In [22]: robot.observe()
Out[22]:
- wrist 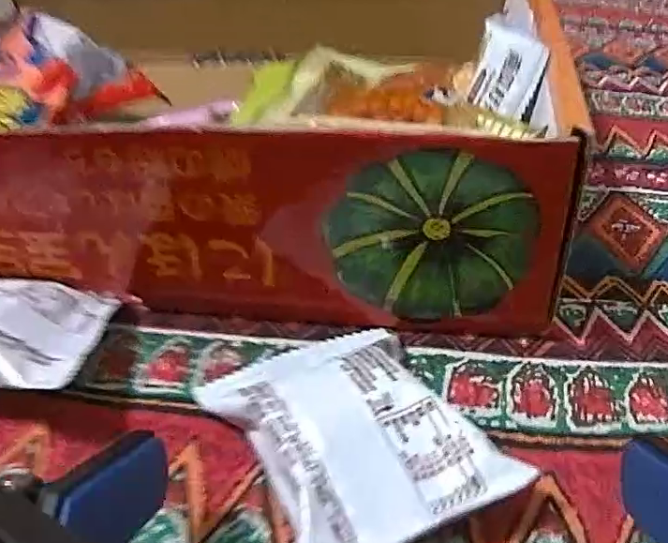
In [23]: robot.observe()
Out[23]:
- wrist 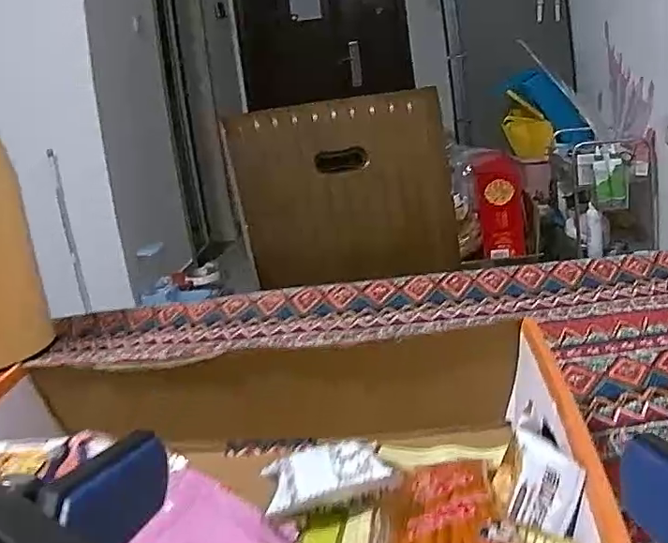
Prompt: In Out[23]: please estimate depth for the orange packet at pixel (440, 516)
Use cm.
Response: Somewhere near 26.5cm.

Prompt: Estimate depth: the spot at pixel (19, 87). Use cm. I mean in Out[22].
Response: Its depth is about 26.2cm.

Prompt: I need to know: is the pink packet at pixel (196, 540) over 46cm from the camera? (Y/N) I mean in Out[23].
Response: N

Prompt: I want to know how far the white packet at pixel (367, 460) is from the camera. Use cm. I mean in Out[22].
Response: Depth: 15.8cm.

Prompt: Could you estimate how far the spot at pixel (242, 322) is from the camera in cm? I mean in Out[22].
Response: Close to 22.5cm.

